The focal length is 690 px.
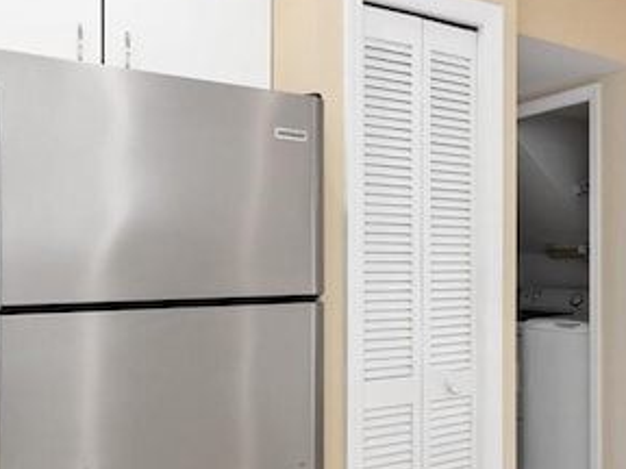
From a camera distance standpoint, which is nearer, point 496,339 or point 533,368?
point 496,339

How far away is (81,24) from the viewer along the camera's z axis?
2.04 metres

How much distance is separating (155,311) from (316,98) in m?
0.64

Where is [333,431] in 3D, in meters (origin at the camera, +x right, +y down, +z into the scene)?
(0.06, 0.56, 1.97)

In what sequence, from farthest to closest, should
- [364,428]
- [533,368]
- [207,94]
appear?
[533,368] > [364,428] > [207,94]

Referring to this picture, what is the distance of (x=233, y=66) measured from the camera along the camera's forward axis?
2.20 meters

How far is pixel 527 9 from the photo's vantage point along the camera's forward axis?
2697 millimetres

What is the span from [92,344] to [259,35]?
1130mm

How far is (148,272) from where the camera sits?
161 centimetres

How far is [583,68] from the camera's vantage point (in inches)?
120

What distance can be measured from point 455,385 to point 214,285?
3.00ft

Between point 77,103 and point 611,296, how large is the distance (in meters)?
2.48

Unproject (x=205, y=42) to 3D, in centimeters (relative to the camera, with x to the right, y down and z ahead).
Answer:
(-30, -56, 217)

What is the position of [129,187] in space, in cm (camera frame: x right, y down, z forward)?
(-38, -10, 160)

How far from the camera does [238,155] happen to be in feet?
5.58

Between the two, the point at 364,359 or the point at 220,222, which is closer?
the point at 220,222

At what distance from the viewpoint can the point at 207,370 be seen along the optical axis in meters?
1.64

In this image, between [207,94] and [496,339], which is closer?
[207,94]

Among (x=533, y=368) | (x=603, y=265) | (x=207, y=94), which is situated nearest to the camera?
(x=207, y=94)

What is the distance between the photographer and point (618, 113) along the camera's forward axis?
3060 millimetres

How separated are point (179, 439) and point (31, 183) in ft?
2.01

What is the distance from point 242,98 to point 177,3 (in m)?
0.59

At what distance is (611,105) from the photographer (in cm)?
309
